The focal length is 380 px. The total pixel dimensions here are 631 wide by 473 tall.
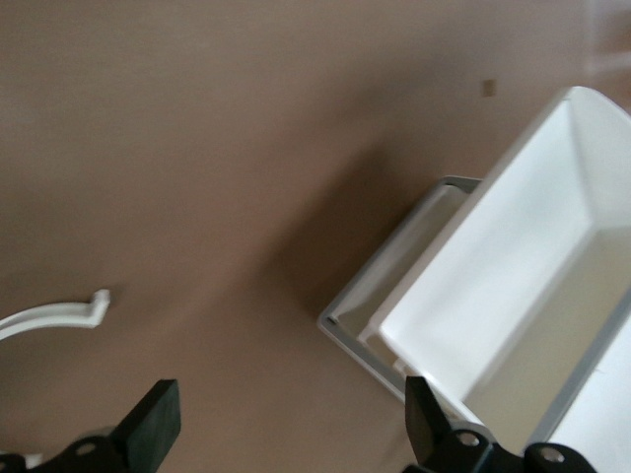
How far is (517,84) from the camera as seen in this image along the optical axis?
588 mm

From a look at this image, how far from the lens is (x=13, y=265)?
311mm

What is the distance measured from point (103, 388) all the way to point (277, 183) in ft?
0.893

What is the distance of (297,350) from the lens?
1.621 ft

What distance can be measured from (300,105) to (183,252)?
196 millimetres

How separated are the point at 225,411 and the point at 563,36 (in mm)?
761

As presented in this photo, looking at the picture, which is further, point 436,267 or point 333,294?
point 333,294

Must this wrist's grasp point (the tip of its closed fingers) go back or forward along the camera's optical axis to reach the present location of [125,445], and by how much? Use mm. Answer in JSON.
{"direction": "back", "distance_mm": 52}

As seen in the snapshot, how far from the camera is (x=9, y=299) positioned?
31.5cm

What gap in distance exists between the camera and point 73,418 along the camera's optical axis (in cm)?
36.7

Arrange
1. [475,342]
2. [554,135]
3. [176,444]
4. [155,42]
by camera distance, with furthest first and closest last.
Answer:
[176,444]
[475,342]
[554,135]
[155,42]

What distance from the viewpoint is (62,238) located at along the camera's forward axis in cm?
32.4

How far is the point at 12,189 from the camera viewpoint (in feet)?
0.978

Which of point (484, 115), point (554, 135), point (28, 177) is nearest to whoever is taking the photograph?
point (28, 177)

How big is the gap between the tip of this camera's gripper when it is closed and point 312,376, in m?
0.377

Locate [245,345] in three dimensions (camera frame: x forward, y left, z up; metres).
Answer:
(0.450, 0.086, -0.124)

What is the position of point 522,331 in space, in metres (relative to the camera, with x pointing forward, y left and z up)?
(0.410, -0.220, -0.098)

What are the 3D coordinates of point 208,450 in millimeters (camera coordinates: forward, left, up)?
(461, 134, -255)

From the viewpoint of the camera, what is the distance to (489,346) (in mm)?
409

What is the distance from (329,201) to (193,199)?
161 millimetres

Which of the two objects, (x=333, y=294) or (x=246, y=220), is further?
(x=333, y=294)

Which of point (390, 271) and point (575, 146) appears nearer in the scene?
point (575, 146)

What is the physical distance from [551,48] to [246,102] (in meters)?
0.533

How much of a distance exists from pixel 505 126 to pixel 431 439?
0.602 m

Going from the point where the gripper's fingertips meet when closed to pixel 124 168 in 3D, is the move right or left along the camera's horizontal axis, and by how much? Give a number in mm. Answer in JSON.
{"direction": "left", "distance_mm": 161}

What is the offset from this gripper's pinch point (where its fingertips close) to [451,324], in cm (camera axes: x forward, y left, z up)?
(22.0, -14.4, -2.3)

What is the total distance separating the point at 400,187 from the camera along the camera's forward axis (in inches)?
20.34
